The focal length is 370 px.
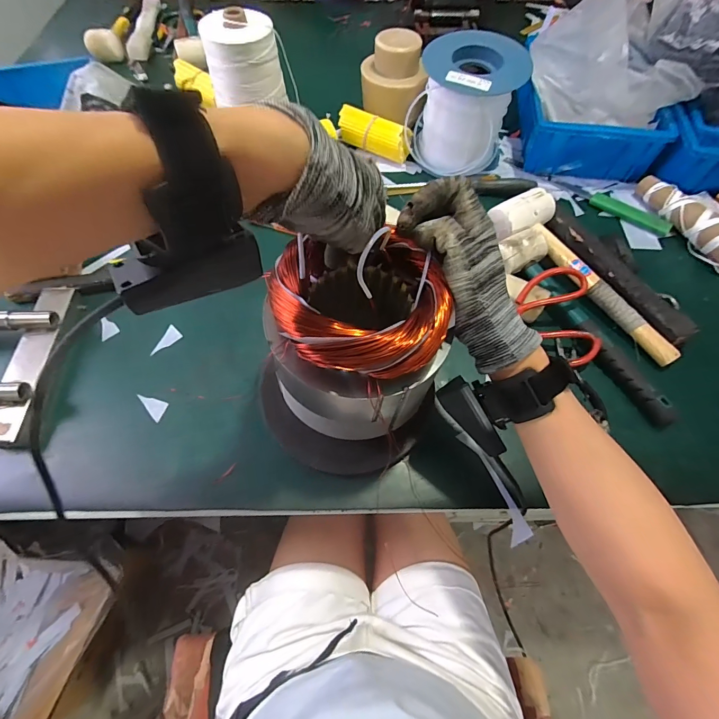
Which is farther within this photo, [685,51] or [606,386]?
[685,51]

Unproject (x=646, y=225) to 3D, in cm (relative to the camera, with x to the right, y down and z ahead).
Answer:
(42.8, -19.9, 55.9)

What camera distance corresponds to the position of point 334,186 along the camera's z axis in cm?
17.9

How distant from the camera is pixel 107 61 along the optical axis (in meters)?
0.73

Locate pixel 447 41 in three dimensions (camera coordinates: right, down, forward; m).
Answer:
(0.122, -0.443, 0.522)

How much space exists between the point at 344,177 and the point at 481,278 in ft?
0.43

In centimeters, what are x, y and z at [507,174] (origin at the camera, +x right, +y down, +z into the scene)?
(24.4, -30.5, 61.8)

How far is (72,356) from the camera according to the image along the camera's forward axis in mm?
452

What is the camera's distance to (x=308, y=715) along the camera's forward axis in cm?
31.6

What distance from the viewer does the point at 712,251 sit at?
52.5 centimetres

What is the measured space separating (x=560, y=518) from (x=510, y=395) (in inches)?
4.10

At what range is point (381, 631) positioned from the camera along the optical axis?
0.46 metres

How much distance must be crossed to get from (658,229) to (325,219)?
0.59 metres

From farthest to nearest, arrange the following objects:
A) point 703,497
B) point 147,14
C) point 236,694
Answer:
point 147,14, point 236,694, point 703,497

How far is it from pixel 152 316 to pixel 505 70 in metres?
0.58

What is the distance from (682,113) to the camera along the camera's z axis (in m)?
0.54

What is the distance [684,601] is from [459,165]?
605 mm

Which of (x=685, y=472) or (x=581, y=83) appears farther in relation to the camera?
(x=581, y=83)

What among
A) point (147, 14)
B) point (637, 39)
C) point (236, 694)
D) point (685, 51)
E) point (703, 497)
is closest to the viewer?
point (703, 497)

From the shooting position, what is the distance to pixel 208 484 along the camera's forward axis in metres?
0.40

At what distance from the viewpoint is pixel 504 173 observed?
0.62 meters

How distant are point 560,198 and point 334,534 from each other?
628 mm
